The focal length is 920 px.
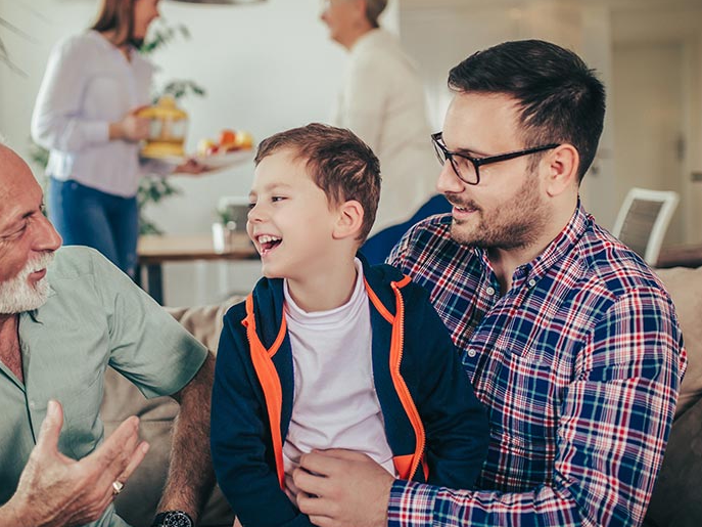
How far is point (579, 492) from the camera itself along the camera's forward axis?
4.26 ft

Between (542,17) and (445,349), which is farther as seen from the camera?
(542,17)

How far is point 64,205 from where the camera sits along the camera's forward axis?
11.4ft

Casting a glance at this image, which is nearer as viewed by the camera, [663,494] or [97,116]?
[663,494]

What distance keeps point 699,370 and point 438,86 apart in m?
5.85

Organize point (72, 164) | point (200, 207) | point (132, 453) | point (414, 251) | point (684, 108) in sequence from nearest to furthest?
point (132, 453) < point (414, 251) < point (72, 164) < point (200, 207) < point (684, 108)

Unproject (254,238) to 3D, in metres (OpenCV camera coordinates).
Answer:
(-0.14, -0.04, 1.37)

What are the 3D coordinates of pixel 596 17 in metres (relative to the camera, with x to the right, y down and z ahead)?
(1.98, -1.98, 7.63)

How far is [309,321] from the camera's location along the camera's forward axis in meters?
1.38

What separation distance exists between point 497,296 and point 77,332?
27.5 inches

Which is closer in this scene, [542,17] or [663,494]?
[663,494]

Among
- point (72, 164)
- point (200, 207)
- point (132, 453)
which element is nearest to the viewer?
point (132, 453)

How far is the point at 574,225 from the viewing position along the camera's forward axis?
150 cm

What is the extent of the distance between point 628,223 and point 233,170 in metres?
2.99

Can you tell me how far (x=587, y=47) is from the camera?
7.57 m

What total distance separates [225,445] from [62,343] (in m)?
0.32

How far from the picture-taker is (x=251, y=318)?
136cm

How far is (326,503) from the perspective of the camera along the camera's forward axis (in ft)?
4.27

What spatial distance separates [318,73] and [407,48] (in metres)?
0.85

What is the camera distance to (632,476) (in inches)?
51.3

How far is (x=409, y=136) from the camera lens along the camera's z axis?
3195 mm

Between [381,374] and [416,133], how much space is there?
6.40ft

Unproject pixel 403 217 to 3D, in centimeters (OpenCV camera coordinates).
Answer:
(17, -15, 313)
